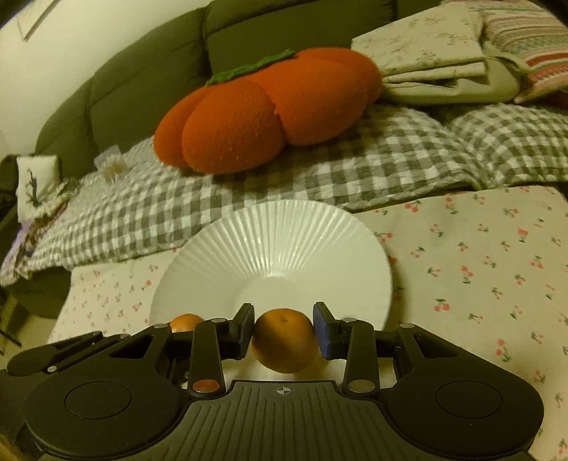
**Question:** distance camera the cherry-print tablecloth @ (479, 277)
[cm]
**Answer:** 18.6 cm.

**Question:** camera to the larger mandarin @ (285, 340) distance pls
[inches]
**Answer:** 4.8 in.

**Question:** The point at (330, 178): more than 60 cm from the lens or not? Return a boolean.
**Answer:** False

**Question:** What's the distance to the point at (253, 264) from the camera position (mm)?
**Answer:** 265 mm.

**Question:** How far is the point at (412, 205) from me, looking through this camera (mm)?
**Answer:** 246 mm.

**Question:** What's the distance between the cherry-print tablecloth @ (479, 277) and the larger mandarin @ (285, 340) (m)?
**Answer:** 0.184 m.

